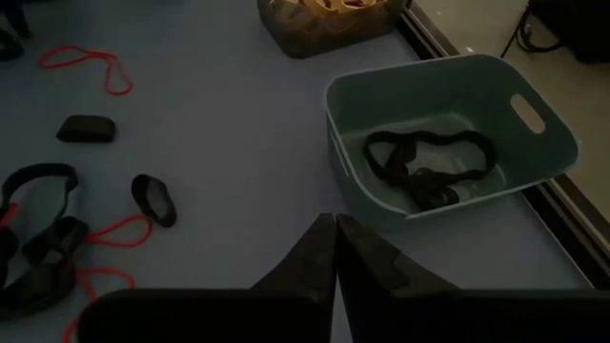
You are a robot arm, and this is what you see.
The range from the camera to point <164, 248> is 28 centimeters.
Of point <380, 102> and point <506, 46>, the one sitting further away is point <506, 46>.
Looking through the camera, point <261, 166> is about 33 centimeters away.
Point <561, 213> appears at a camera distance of 29 centimeters.
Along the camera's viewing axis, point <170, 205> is 29 centimeters out.
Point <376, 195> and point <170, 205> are 20 centimeters apart.
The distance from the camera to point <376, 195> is 31 centimeters.
